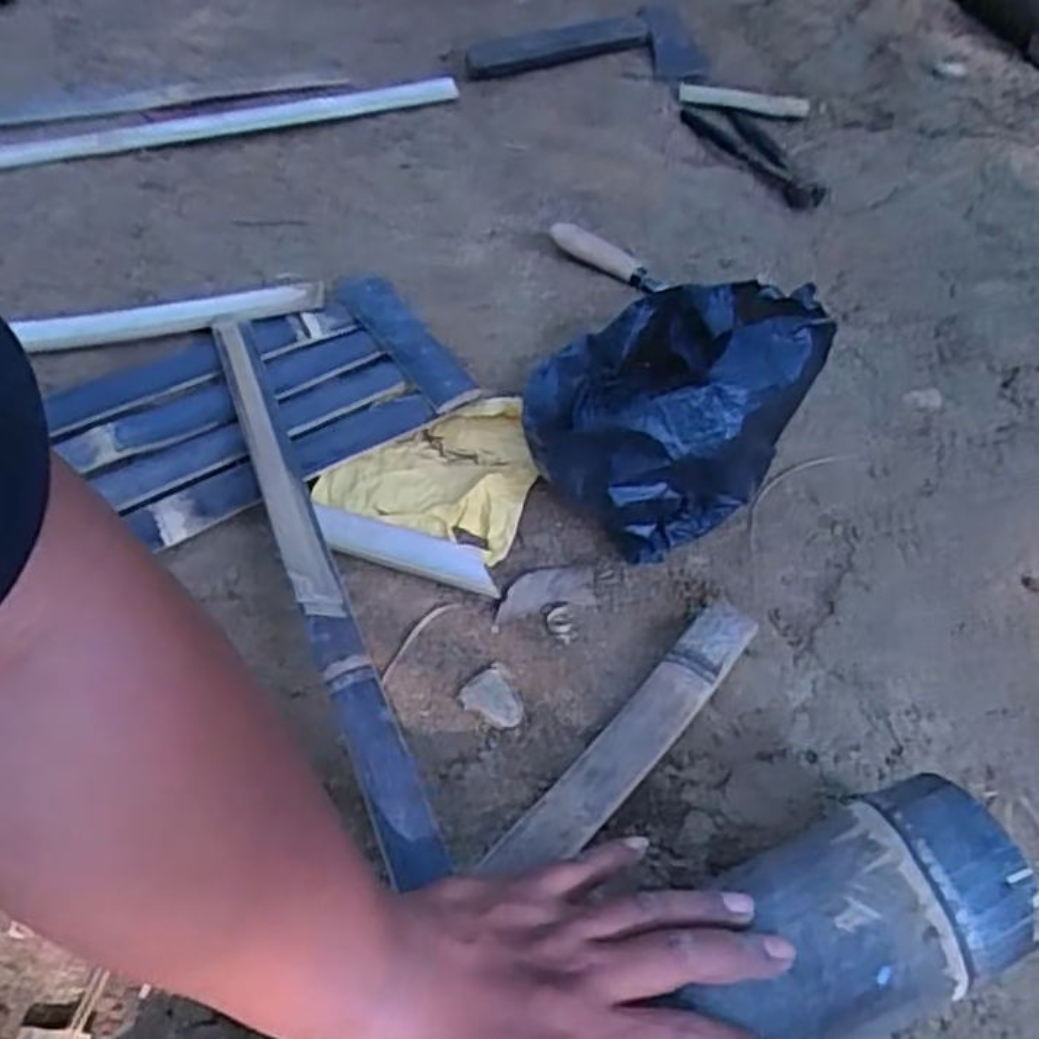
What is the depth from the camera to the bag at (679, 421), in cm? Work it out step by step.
Opposite edges: (556, 490), (829, 315)
Actual span across the line of sight ≈ 22.1 cm
Apparent span = √((829 - 556)² + (490 - 315)²) = 324 px
Focal length ≈ 920 px
Distance from the camera = focal length · actual span / apparent span = 920 · 22.1 / 324 = 62.8 cm
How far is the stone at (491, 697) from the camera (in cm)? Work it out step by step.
Opposite edges: (474, 675), (509, 730)
Actual span across the line of sight ≈ 4.0 cm
Apparent span = √((509 - 474)² + (730 - 675)²) = 65 px
Distance from the camera = focal length · actual span / apparent span = 920 · 4.0 / 65 = 56.6 cm
